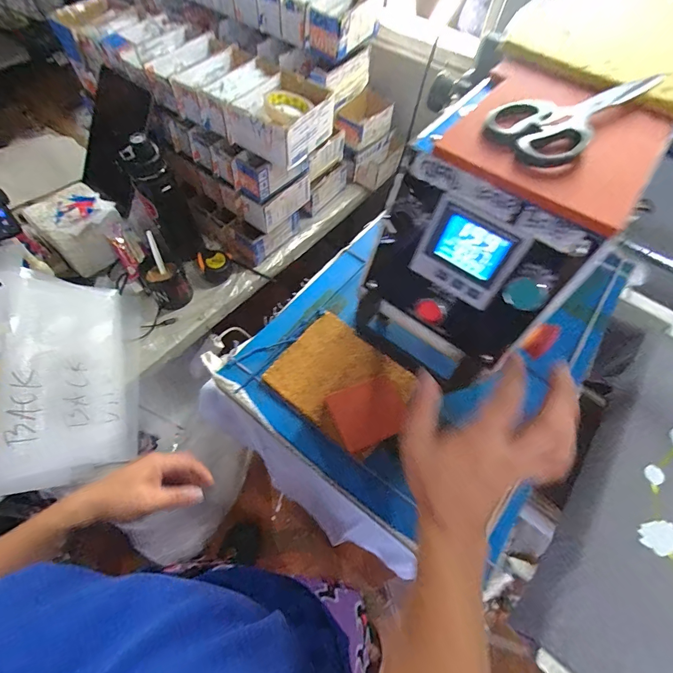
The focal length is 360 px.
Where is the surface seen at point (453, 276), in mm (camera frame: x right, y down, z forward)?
(98, -50, 303)

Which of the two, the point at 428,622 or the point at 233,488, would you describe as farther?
the point at 233,488

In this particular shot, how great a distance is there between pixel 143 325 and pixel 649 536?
3.044 ft

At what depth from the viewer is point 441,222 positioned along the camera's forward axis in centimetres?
28.7

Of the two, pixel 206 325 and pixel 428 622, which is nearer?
pixel 428 622

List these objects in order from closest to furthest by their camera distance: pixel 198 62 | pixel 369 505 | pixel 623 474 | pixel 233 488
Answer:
pixel 369 505 → pixel 623 474 → pixel 198 62 → pixel 233 488

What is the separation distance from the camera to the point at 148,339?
0.761 m

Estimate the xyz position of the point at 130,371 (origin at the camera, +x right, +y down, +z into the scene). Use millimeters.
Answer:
(-418, 72, 734)

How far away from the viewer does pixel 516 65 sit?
31.7cm

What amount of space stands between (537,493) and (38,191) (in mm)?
1288

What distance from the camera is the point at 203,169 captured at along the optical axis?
0.819 meters

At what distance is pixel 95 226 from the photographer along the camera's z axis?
77.2cm

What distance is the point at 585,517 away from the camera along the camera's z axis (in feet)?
1.716

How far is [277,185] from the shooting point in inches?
30.17

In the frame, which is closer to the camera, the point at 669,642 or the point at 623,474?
the point at 669,642

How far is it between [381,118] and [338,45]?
0.290 meters

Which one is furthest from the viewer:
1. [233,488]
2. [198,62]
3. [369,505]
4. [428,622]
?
[233,488]

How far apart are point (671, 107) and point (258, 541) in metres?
1.454

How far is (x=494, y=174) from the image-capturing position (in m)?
0.246

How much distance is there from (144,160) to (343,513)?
82.5 centimetres

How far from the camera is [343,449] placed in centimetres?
44.6

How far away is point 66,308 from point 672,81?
2.845 feet

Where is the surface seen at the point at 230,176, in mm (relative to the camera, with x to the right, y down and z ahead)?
(-228, -343, 773)
